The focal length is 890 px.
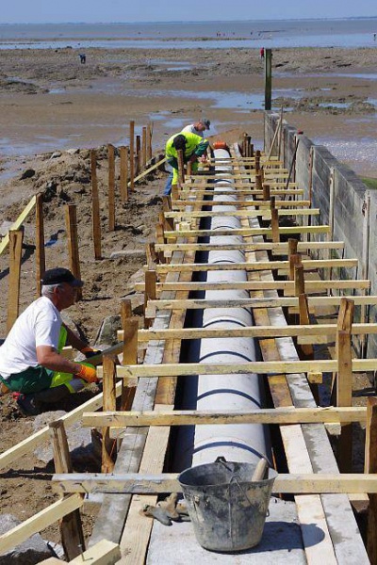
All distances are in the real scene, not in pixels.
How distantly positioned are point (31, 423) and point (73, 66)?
53848mm

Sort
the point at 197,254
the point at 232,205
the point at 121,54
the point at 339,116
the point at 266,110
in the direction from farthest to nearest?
the point at 121,54
the point at 339,116
the point at 266,110
the point at 232,205
the point at 197,254

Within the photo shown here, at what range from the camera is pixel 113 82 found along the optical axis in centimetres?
4894

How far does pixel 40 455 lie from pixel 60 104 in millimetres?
32083

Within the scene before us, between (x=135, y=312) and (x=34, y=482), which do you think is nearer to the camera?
(x=34, y=482)

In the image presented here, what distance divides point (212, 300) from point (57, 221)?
889 cm

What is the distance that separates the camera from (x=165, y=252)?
898 centimetres

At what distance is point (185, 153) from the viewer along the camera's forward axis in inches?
543

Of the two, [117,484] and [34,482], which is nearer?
[117,484]

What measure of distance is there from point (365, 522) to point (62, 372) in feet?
8.72

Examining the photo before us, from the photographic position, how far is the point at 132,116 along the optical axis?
1296 inches

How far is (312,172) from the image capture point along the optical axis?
12000mm

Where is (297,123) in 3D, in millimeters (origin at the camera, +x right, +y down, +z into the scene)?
(3632, -5299, 29578)

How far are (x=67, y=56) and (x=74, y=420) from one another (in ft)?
220

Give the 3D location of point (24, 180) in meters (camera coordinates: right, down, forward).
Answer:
(-3.38, -2.10, 18.20)

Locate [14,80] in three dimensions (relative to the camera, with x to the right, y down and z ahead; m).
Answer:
(-9.69, -11.26, 49.38)

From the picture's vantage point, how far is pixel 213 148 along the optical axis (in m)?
17.2

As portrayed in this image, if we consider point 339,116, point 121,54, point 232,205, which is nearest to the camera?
point 232,205

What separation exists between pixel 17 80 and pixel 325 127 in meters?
26.4

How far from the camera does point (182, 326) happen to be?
6637 mm

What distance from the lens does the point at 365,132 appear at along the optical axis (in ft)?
89.2

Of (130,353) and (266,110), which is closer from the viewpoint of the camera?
(130,353)

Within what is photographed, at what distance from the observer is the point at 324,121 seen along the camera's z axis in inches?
1189
